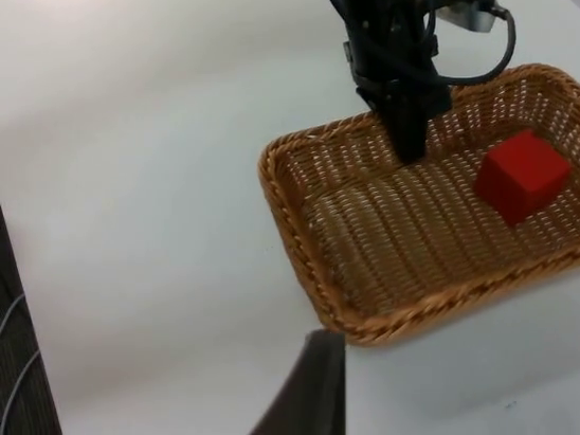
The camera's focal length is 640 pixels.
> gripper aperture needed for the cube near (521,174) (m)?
0.074 m
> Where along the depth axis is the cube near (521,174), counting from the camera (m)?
0.557 m
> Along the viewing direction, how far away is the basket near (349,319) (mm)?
464 mm
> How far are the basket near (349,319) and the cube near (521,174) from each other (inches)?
8.1 in
